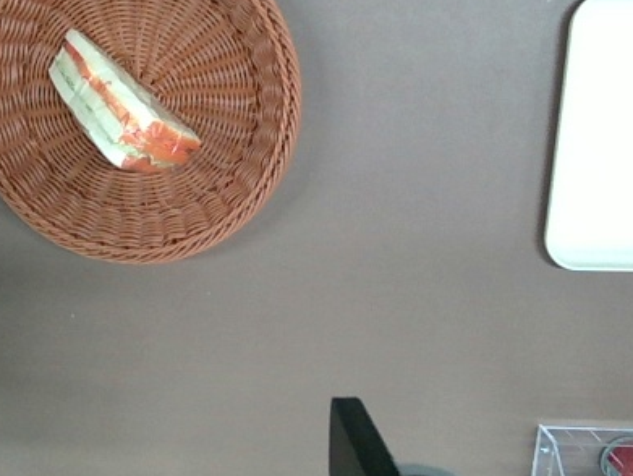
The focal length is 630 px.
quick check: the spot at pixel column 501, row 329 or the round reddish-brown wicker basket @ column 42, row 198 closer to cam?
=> The round reddish-brown wicker basket @ column 42, row 198, I think.
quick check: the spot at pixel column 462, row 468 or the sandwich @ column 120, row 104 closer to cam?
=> The sandwich @ column 120, row 104, I think.
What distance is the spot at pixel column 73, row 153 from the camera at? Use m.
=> Close to 0.567 m.
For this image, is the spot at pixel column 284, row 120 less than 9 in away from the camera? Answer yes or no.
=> no
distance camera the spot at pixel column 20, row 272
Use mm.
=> Its depth is about 605 mm.
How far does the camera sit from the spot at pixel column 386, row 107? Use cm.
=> 60.1 cm from the camera.
